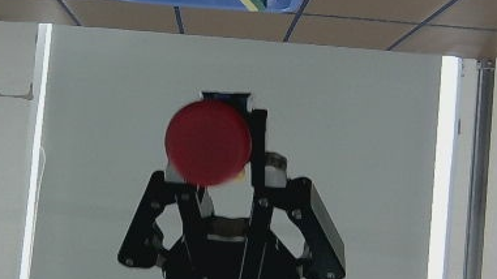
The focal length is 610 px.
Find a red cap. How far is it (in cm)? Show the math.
Location: (208, 133)
Opposite edges: (168, 156), (248, 129)
Size in the image = sqrt((248 - 168)**2 + (156 - 129)**2) = 84 px
True size ~ 5.1 cm
Distance = focal length * true size / size in the image = 610 * 5.1 / 84 = 37.0 cm
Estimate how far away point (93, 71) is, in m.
2.557
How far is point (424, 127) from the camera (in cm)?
248.2
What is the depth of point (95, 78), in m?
2.555
